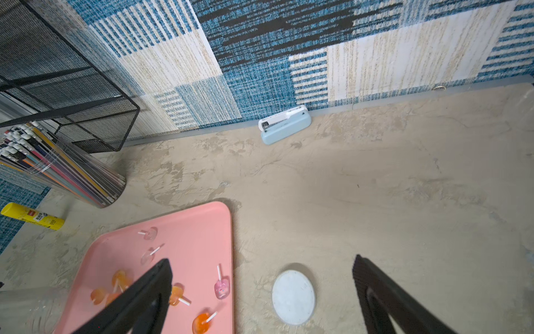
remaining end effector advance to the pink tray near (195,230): 18.6 cm
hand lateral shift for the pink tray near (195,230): left: 12.3 cm
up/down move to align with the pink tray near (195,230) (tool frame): down: 15.7 cm
